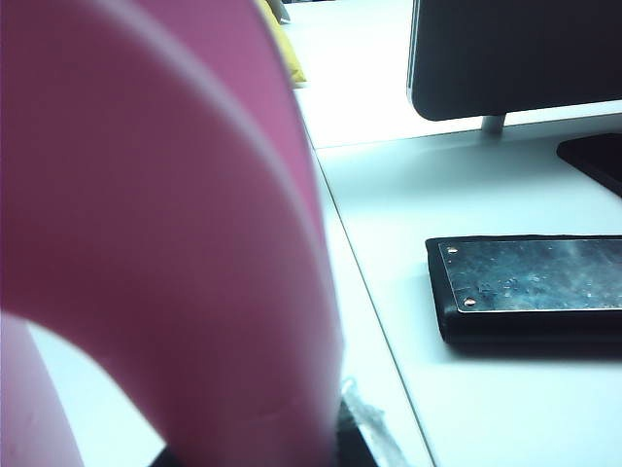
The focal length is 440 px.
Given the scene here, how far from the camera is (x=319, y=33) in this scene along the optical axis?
92.7 centimetres

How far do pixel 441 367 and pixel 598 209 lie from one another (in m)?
0.23

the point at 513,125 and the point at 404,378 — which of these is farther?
the point at 513,125

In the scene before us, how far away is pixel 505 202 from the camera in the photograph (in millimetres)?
395

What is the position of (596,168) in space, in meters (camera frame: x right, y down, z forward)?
(0.262, -0.059, 0.415)

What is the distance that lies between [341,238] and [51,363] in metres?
0.22

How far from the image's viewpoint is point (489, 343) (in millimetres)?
273

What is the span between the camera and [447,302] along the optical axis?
26.9cm

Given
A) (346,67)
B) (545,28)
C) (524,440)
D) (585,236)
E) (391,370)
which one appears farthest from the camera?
(346,67)

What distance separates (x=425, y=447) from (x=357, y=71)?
0.62 metres

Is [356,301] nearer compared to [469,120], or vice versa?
[356,301]

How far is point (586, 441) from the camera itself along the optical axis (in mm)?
222

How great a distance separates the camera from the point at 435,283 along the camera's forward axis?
28.7 centimetres

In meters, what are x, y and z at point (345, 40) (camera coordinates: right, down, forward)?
(0.057, -0.378, 0.875)

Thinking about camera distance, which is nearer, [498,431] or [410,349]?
[498,431]

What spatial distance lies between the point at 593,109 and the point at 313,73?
402mm

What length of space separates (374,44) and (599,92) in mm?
451

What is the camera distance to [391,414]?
23.9 centimetres

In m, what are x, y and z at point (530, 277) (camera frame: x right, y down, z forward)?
(0.133, 0.028, 0.277)

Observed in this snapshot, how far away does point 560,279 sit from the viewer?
10.76 inches

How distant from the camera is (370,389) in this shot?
0.25 m

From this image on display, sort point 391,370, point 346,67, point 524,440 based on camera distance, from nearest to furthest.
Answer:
point 524,440
point 391,370
point 346,67

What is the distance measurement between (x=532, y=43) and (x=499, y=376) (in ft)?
1.15
